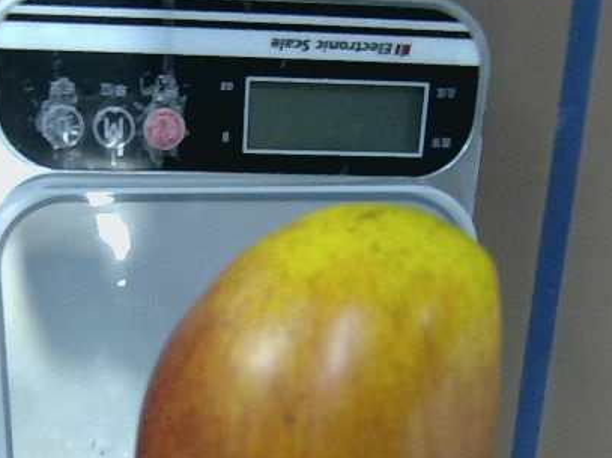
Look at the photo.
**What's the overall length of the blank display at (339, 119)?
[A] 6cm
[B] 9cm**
A

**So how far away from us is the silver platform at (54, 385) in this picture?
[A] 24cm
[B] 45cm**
A

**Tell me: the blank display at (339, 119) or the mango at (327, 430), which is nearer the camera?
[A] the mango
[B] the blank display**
A

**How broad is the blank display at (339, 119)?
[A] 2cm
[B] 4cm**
A

